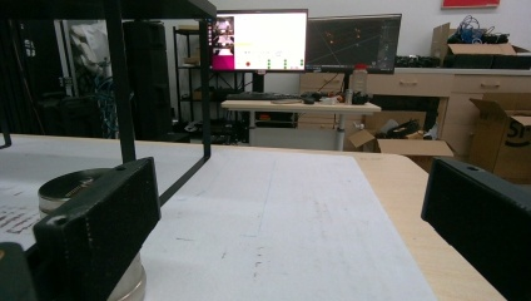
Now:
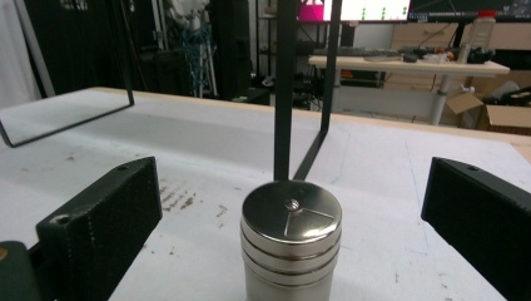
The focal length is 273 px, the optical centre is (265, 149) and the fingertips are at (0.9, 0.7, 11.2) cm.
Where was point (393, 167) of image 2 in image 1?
[256, 180]
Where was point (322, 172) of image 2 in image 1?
[192, 188]
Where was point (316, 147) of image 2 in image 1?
[194, 169]
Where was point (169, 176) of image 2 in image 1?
[30, 204]
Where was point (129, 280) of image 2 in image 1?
out of view
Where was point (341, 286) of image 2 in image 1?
[173, 267]
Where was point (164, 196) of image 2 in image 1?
[19, 221]
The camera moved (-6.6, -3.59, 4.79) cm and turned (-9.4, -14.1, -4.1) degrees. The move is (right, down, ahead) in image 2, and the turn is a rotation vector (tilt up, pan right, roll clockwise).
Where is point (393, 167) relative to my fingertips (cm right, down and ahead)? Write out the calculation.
In image 1: (256, 180)
Lens distortion: small
Corrected for the turn = (256, 180) rotated by (9.4, 14.1, 4.1) degrees = (323, 137)
Disparity in x = 323 − 393 = -70 px
Pixels from centre = 323 − 265 = 58 px
Depth = (focal length × move right − pixels from centre × move ahead) ÷ disparity = (273 × (-6.6) − 58 × 4.79) ÷ (-70) = (-1801.8 − 277.82) ÷ (-70) = -2079.62 ÷ (-70) = 29.7 cm
Right of the camera ≈ 14.1 cm
Down from the camera ≈ 1.9 cm
Offset = (right, down, depth) − fingertips = (14.1, 1.9, 29.7) − (0.9, 0.7, 11.2) = (13.2, 1.2, 18.5) cm
Would the fingertips close on that exact spot? no
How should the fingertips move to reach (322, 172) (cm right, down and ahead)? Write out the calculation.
In image 1: (192, 188)
Lens distortion: small
Corrected for the turn = (192, 188) rotated by (9.4, 14.1, 4.1) degrees = (260, 139)
Disparity in x = 260 − 322 = -62 px
Pixels from centre = 260 − 265 = -5 px
Depth = (focal length × move right − pixels from centre × move ahead) ÷ disparity = (273 × (-6.6) − (-5) × 4.79) ÷ (-62) = (-1801.8 − (-23.95)) ÷ (-62) = -1777.85 ÷ (-62) = 28.7 cm
Right of the camera = (x − centre x) × depth ÷ focal length = (322 − 265) × 28.7 ÷ 273 = 6.0 cm
Down from the camera = (y − centre y) × depth ÷ focal length = (172 − 149) × 28.7 ÷ 273 = 2.4 cm
Offset = (right, down, depth) − fingertips = (6.0, 2.4, 28.7) − (0.9, 0.7, 11.2) = (5.1, 1.7, 17.5) cm
Would the fingertips close on that exact spot? no
